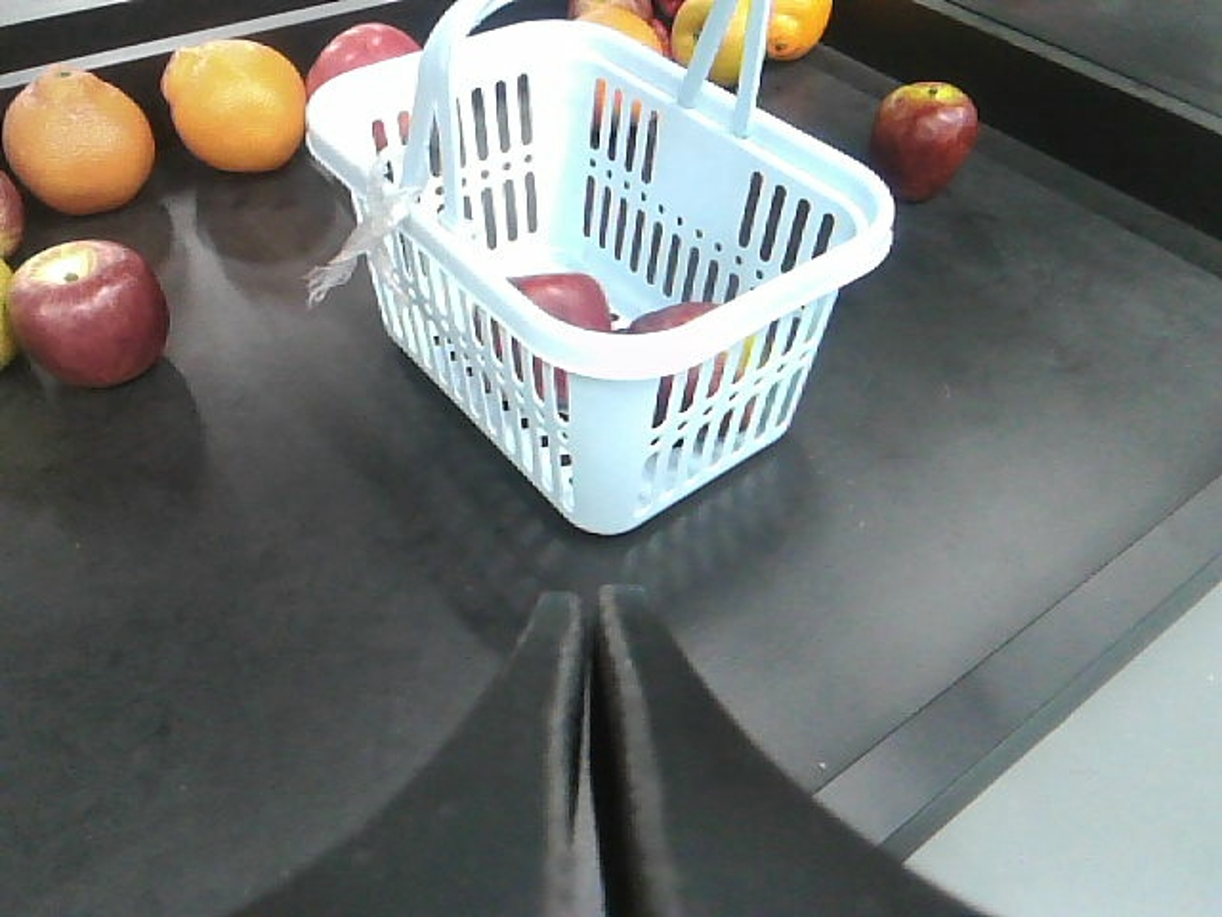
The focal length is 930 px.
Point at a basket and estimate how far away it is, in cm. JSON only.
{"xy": [562, 148], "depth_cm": 58.9}
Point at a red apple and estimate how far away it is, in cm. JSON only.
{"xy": [371, 42], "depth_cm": 67.2}
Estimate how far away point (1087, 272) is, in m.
0.649
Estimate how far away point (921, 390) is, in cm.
56.2
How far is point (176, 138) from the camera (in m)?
0.730
